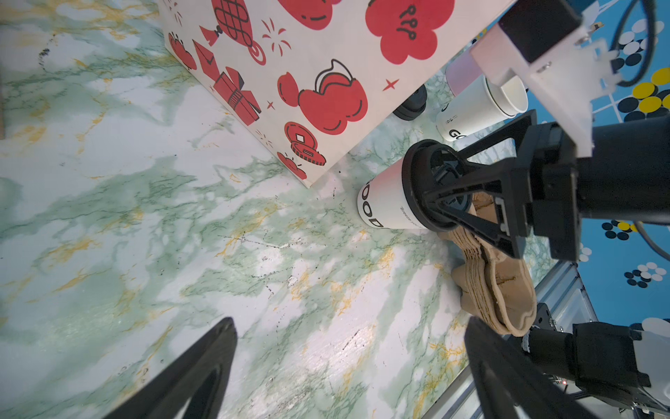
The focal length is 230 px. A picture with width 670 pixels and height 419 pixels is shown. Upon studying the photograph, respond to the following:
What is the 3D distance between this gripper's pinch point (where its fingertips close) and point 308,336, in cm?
18.4

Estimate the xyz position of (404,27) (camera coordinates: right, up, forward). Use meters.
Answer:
(0.028, 0.078, 0.118)

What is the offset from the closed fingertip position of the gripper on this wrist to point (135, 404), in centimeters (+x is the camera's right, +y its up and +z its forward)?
(-5.0, 0.4, -3.8)

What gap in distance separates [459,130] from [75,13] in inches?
19.95

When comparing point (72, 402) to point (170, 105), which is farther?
point (170, 105)

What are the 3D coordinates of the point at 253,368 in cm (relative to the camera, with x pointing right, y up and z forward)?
(-8.9, -15.2, 21.8)

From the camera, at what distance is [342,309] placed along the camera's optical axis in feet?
0.897

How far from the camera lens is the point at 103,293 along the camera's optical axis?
0.183m

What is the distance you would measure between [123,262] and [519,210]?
0.986 ft

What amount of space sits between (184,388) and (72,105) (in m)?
0.265

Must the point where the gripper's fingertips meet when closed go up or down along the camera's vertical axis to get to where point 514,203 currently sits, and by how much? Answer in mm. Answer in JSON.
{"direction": "up", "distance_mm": 45}

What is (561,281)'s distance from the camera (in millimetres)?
545

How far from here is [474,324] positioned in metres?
0.089

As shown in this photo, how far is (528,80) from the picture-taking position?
0.449 ft

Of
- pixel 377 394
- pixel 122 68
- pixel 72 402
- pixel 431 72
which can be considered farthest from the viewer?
pixel 377 394

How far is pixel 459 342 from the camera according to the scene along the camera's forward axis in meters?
0.347

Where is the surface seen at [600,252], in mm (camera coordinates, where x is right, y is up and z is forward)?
(595, -133, 556)

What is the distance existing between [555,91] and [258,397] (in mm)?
314

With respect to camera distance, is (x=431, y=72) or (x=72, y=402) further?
(x=72, y=402)

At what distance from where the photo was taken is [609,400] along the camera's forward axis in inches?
11.45

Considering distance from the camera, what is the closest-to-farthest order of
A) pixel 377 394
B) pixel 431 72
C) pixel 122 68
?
pixel 431 72
pixel 122 68
pixel 377 394

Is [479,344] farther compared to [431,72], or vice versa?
[431,72]

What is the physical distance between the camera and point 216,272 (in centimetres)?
22.3

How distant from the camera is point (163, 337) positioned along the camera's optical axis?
0.194 metres

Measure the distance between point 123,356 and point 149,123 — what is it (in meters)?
0.188

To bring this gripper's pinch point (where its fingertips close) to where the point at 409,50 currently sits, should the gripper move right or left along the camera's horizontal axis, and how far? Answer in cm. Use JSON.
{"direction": "right", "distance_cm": 3.2}

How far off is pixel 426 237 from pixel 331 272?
0.170 m
